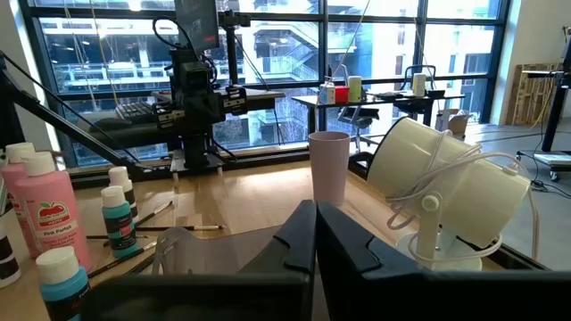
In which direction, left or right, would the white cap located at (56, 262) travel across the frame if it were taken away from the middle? left
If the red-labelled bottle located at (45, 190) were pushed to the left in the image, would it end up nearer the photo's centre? no
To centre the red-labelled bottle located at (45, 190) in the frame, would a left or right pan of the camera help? left
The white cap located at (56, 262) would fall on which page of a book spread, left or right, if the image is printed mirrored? right
